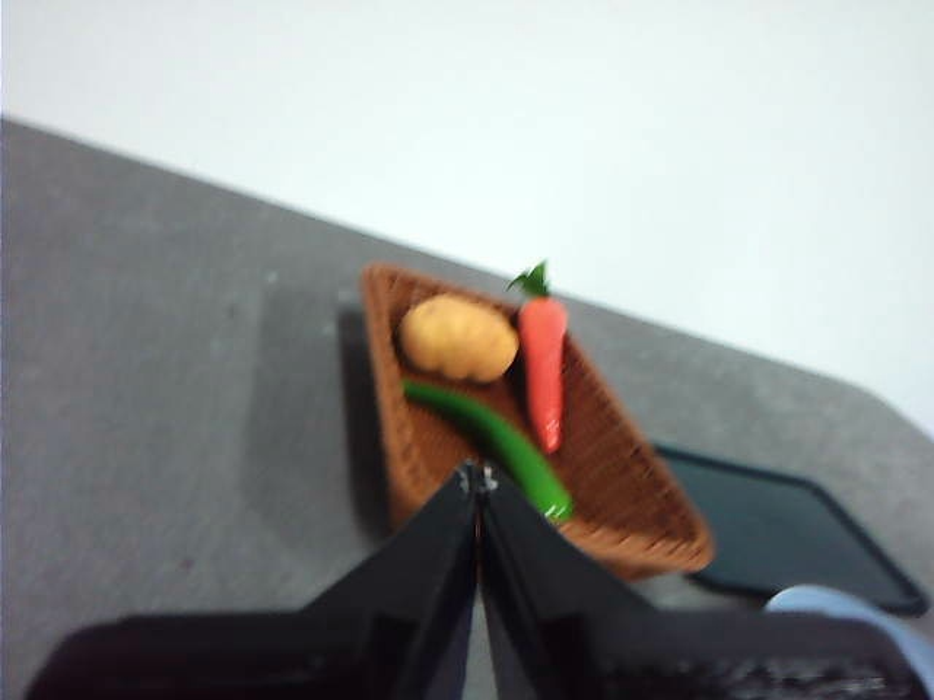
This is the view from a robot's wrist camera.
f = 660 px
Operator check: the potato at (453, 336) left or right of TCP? left
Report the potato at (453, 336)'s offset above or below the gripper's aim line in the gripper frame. 8.8 cm down
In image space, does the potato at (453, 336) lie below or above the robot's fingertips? above
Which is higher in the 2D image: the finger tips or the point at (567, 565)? the finger tips
